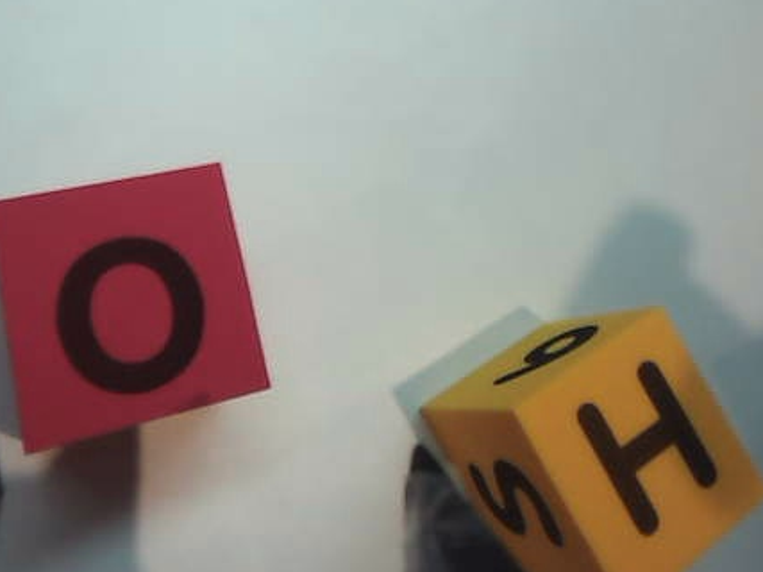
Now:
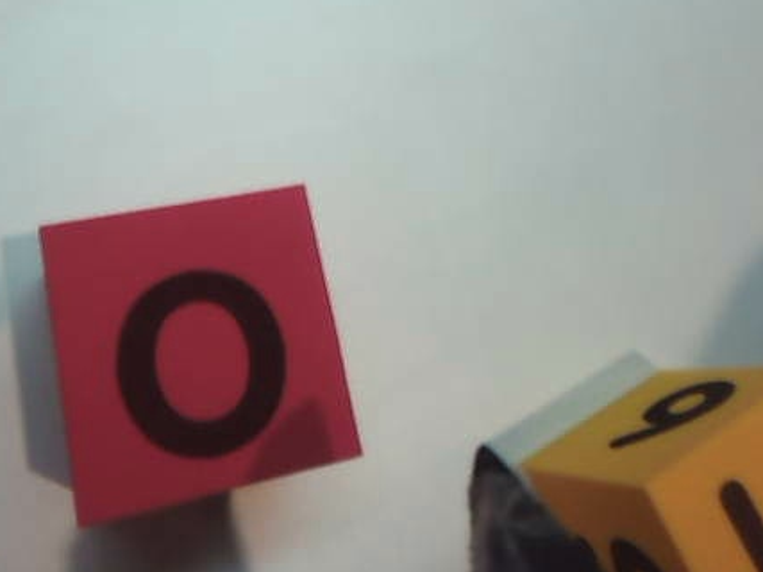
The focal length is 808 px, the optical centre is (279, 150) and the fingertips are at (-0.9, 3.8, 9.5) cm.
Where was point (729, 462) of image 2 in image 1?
[586, 388]
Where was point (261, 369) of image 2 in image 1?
[183, 318]
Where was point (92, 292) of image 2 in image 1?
[34, 257]
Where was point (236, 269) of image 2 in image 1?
[160, 235]
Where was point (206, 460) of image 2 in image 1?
[137, 395]
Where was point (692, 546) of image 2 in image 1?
[554, 458]
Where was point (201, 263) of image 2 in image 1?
[128, 232]
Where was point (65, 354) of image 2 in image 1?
[12, 310]
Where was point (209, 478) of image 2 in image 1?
[141, 409]
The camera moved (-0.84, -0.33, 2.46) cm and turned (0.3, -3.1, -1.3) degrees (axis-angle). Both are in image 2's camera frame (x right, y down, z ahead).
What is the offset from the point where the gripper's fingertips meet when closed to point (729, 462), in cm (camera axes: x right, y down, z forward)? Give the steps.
Match in image 1: (586, 388)
Lens distortion: small
With the camera's turn undone = (586, 388) rotated by (-0.3, 3.1, 1.3) degrees = (632, 406)
Parallax in x = 632 - 729 = -97 px
Pixels from centre = 632 - 279 = 353 px
Depth = (focal length × move right - pixels from centre × move ahead) / parallax = (808 × (-0.84) - 353 × 2.46) / (-97) = (-678.72 - 868.38) / (-97) = -1547.1 / (-97) = 15.9 cm
Right of the camera = (x - centre x) × depth / focal length = (729 - 279) × 15.9 / 808 = 8.9 cm
Down from the camera = (y - centre y) × depth / focal length = (462 - 150) × 15.9 / 808 = 6.1 cm
Offset = (right, down, depth) - fingertips = (8.9, 6.1, 15.9) - (-0.9, 3.8, 9.5) = (9.8, 2.3, 6.4) cm
If I closed now, would that point be between the fingertips? no
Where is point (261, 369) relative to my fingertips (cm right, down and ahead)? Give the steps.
Match in image 1: (183, 318)
Lens distortion: small
With the camera's turn undone = (183, 318) rotated by (-0.3, 3.1, 1.3) degrees = (223, 320)
Parallax in y = 320 - 369 = -49 px
Pixels from centre = 320 - 150 = 170 px
Depth = (focal length × move down - pixels from centre × move ahead) / parallax = (808 × (-0.33) - 170 × 2.46) / (-49) = (-266.64 - 418.2) / (-49) = -684.84 / (-49) = 14.0 cm
Right of the camera = (x - centre x) × depth / focal length = (261 - 279) × 14.0 / 808 = -0.3 cm
Down from the camera = (y - centre y) × depth / focal length = (369 - 150) × 14.0 / 808 = 3.8 cm
Offset = (right, down, depth) - fingertips = (-0.3, 3.8, 14.0) - (-0.9, 3.8, 9.5) = (0.6, 0.0, 4.5) cm
If I closed now, would that point be between the fingertips? no
